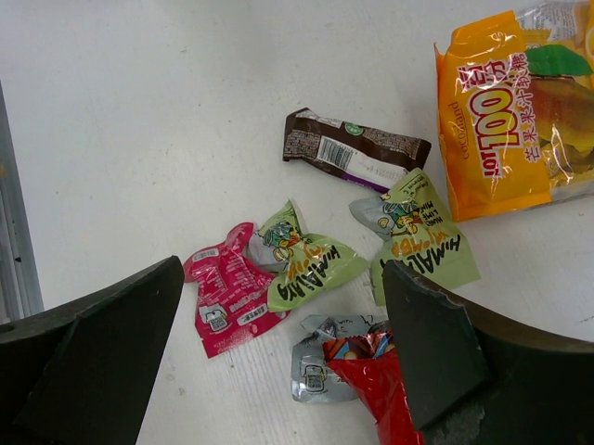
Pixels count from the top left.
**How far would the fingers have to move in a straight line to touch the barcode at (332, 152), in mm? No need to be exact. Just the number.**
187

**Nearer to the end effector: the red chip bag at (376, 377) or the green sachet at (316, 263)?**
red chip bag

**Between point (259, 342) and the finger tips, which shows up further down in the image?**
point (259, 342)

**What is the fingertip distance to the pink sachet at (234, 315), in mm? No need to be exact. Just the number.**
173

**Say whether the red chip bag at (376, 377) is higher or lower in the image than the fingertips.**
lower

